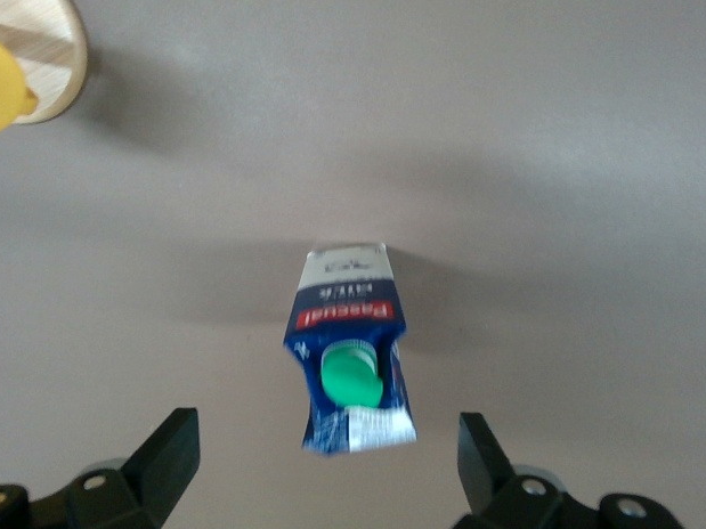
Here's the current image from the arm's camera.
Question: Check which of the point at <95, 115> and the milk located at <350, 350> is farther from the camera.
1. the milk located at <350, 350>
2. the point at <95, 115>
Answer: 2. the point at <95, 115>

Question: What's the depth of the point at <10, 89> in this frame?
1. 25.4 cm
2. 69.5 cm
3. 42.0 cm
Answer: 1. 25.4 cm

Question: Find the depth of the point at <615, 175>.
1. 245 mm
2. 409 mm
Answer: 2. 409 mm

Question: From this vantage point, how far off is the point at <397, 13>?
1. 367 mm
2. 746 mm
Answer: 1. 367 mm

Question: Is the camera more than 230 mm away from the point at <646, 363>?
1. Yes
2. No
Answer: 1. Yes

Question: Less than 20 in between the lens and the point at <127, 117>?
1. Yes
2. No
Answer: 1. Yes

